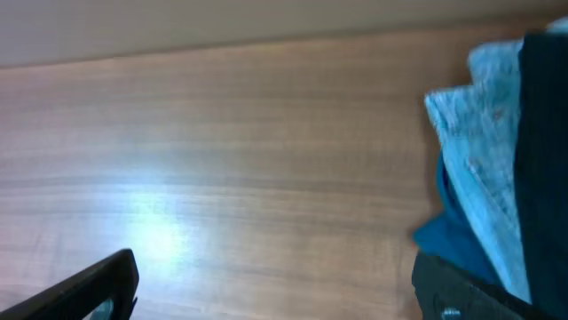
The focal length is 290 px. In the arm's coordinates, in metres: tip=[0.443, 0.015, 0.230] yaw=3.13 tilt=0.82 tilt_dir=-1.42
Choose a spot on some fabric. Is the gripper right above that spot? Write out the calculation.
Fabric: at (445, 238)
Going straight down, the gripper lands at: (319, 272)
Error right in the image ~ 0.129 m
Error up in the image ~ 0.031 m
Image right, in the arm's axes = (cos(yaw), sin(yaw)) = (cos(3.13), sin(3.13)) = (-1.000, 0.012)
Image up, in the arm's axes = (-sin(yaw), cos(yaw)) = (-0.012, -1.000)
Move = error right * image right + error up * image up = 0.129 * (-1.000, 0.012) + 0.031 * (-0.012, -1.000) = (-0.129, -0.029) m
New position = tip + move = (0.443, 0.015) + (-0.129, -0.029) = (0.314, -0.014) m
Length of the move = sqrt((-0.129)**2 + (-0.029)**2) = 0.132 m
Lined up (within 0.02 m)? 0.132 >= 0.02, so no
